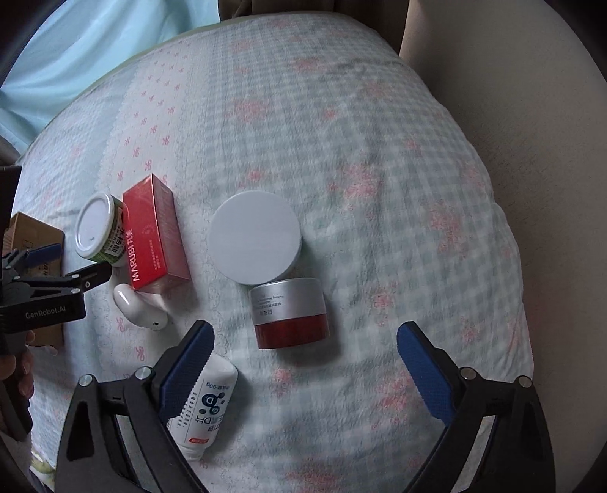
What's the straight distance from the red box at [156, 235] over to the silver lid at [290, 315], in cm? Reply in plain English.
approx 12.0cm
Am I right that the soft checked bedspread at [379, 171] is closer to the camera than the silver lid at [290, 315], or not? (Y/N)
N
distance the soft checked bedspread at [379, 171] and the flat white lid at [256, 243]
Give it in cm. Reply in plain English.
roughly 13.3cm
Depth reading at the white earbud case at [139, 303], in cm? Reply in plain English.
Its depth is about 14.0cm.
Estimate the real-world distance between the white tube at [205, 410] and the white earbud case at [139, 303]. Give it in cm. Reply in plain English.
Just about 9.2cm.
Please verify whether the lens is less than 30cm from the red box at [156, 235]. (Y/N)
Y
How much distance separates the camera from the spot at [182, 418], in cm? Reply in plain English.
12.3cm.
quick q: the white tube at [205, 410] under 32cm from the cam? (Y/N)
Y
